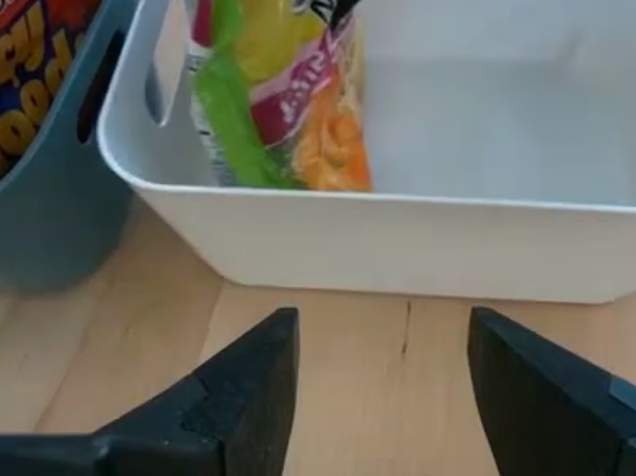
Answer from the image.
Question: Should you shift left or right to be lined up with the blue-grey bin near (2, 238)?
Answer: left

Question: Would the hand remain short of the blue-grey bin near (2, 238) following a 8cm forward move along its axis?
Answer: no

